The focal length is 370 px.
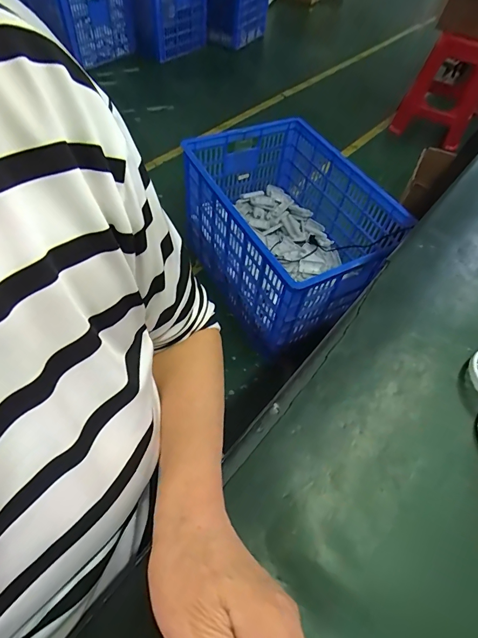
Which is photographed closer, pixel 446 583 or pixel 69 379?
pixel 69 379

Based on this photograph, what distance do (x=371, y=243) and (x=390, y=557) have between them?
104.1 centimetres

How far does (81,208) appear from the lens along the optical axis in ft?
0.59

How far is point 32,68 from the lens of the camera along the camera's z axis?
6.10 inches

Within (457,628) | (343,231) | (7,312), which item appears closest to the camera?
(7,312)

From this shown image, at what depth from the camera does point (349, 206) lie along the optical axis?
3.877 feet

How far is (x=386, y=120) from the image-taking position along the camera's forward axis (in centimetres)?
182.6

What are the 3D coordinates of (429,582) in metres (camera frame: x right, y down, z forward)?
(0.133, 0.183, 0.258)

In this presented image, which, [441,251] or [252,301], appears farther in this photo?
[252,301]

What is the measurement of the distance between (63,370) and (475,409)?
354 mm

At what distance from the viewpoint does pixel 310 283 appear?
0.87 m

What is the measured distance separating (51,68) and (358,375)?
322 millimetres

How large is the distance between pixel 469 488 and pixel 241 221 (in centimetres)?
77.5

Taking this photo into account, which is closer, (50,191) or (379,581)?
(50,191)

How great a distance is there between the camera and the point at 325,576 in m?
0.26

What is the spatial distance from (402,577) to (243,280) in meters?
0.91

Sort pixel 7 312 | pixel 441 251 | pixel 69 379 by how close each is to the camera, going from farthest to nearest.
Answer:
pixel 441 251 > pixel 69 379 > pixel 7 312

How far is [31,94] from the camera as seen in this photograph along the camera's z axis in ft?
0.51

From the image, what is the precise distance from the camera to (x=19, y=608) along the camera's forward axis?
0.19 m

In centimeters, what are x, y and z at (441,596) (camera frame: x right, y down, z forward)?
(13.8, 18.9, 25.2)

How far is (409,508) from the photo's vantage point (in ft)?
0.95

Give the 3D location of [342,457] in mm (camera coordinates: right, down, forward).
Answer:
(86, 116, 309)

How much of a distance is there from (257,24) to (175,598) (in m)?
2.36
